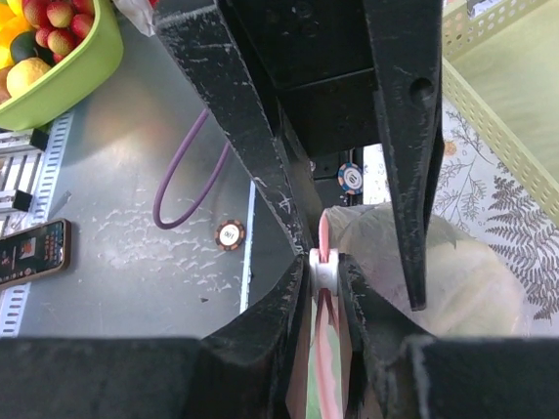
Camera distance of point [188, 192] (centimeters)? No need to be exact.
59
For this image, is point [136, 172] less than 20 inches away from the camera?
No.
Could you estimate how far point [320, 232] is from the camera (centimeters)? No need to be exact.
15
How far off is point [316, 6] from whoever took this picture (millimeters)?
128
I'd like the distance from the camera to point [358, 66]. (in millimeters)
150
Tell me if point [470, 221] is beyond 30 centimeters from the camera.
Yes.
